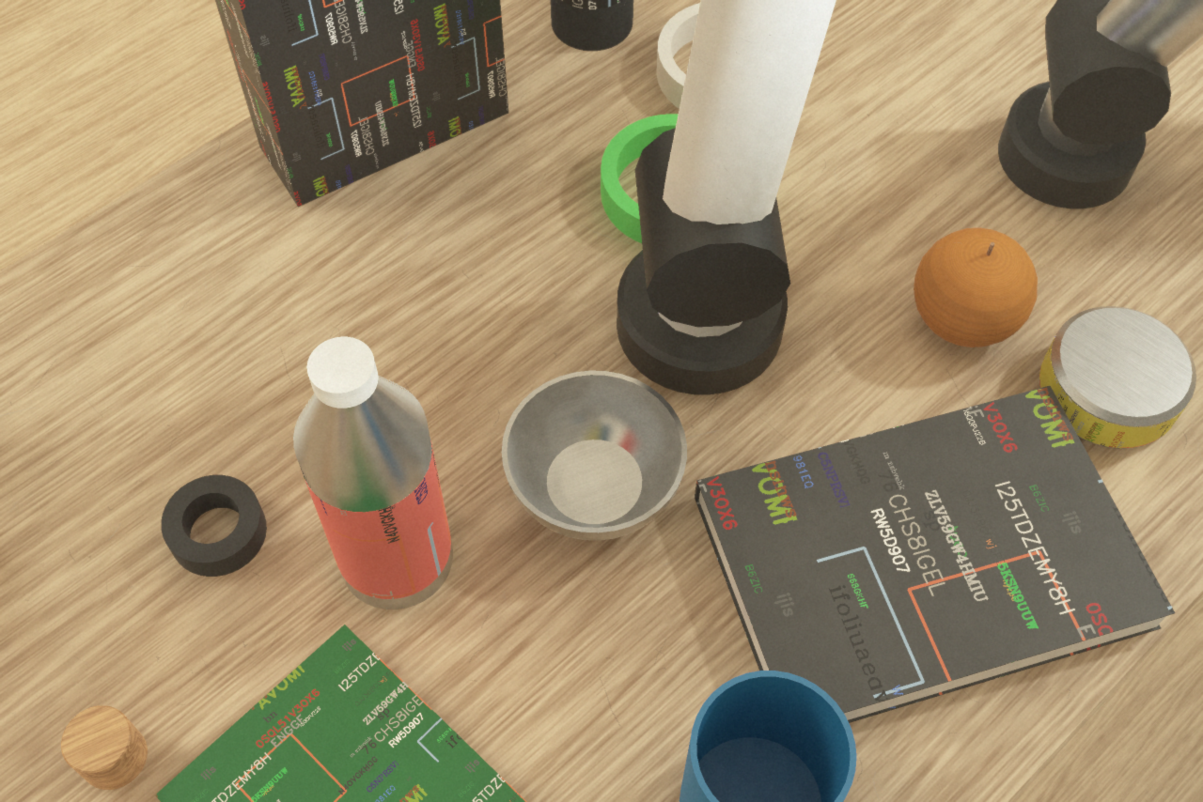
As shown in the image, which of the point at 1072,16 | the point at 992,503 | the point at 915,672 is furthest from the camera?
the point at 1072,16

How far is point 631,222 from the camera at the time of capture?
2.967 ft

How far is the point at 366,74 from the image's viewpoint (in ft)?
2.859

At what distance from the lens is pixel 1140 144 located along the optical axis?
91.7cm

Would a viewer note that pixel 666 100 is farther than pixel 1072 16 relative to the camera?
Yes

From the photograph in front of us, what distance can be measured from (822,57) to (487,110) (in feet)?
0.807

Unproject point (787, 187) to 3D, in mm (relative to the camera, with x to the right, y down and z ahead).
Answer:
(125, -144, 942)

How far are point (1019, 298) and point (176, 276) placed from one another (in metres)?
0.527

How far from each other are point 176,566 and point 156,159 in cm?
112.1

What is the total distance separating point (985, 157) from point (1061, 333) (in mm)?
172

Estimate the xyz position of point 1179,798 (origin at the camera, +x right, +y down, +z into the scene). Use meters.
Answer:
(0.567, 0.391, 1.372)

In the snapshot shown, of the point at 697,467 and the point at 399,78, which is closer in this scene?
the point at 697,467

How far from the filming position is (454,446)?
0.837 meters

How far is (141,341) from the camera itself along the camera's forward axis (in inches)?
34.46

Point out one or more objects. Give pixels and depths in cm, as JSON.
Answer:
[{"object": "cylinder", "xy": [104, 748], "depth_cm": 70.9}, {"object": "can", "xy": [1119, 376], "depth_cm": 82.3}]

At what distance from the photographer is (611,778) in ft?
2.409

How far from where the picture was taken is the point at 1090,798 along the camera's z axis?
137.1 centimetres

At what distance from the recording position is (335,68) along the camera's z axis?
85.3 centimetres
